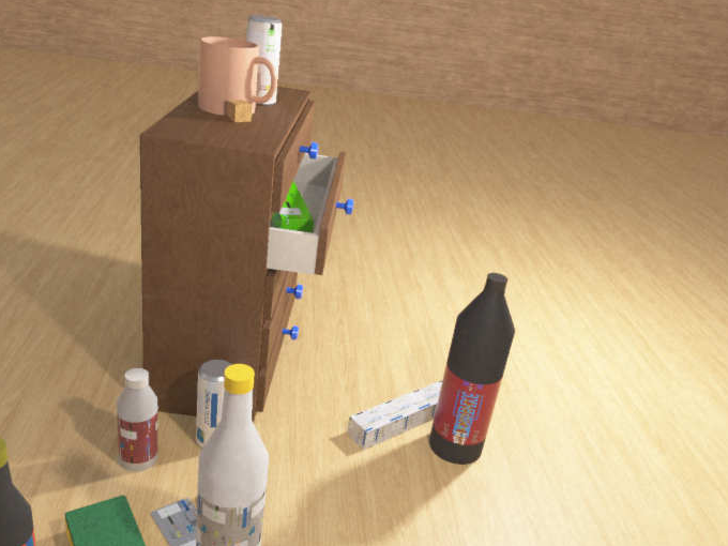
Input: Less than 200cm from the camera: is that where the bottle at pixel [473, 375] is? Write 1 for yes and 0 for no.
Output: 1
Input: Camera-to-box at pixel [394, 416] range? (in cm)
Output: 108.9cm.
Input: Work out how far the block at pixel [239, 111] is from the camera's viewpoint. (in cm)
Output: 99.9cm.
